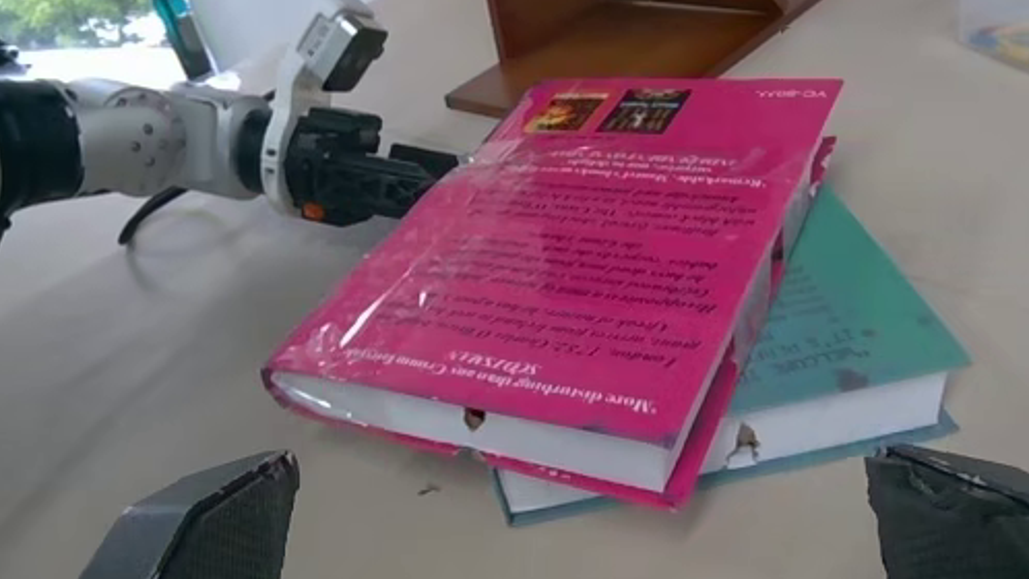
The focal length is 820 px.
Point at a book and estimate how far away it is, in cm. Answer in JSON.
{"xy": [854, 358], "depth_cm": 28.4}
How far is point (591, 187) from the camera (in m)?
0.35
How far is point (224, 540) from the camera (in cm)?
7.9
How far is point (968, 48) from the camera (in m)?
0.49
